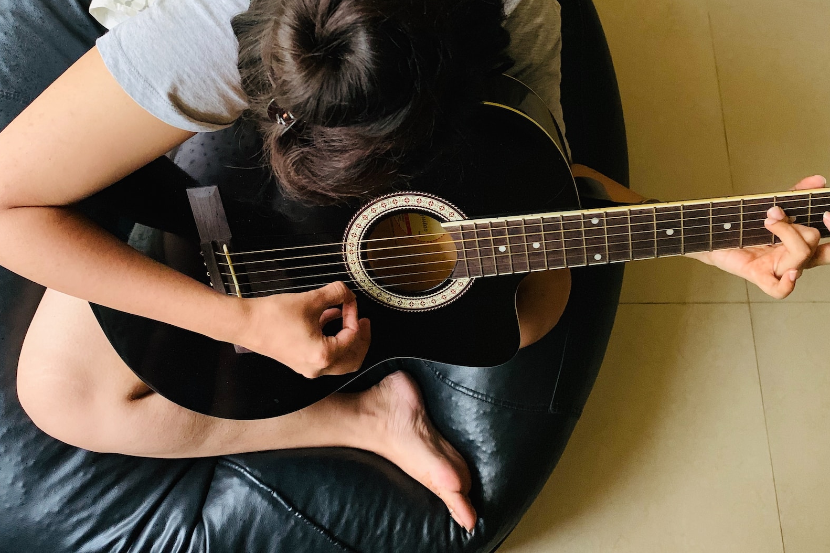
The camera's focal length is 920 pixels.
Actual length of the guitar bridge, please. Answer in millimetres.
193 millimeters.
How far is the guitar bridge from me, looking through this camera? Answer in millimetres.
1050 millimeters.
